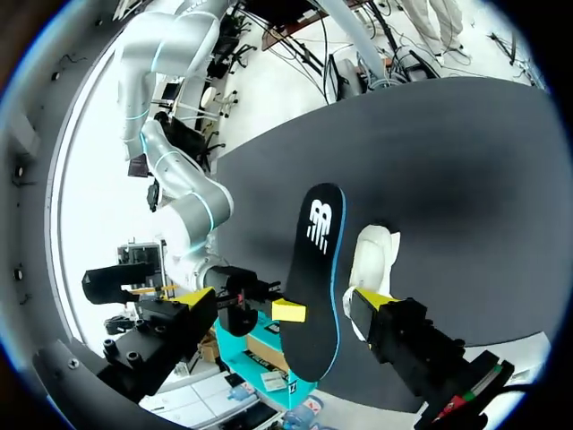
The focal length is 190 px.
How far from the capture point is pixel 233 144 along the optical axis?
2.225 metres

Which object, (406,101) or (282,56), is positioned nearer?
(406,101)

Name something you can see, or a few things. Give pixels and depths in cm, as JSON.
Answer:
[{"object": "shoe", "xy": [372, 260], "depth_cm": 33.8}, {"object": "insole", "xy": [314, 279], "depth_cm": 20.2}]

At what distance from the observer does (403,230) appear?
366 mm

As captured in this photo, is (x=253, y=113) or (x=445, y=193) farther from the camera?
(x=253, y=113)

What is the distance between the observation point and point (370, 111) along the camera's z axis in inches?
15.83

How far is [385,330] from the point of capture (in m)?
0.057

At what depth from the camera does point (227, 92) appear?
2481 millimetres

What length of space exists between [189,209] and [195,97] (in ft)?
12.552

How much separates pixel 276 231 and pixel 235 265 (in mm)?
301

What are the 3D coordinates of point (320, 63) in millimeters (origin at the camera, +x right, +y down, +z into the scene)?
(275, -1194, 1057)

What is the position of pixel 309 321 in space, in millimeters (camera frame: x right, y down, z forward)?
(29, 121, 201)

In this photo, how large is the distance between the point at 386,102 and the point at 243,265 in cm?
75.8

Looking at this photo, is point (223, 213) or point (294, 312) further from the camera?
point (223, 213)

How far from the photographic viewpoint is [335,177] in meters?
0.484

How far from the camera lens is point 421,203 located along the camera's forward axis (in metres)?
0.336

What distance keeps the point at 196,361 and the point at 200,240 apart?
3654 mm

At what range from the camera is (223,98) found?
2.521m
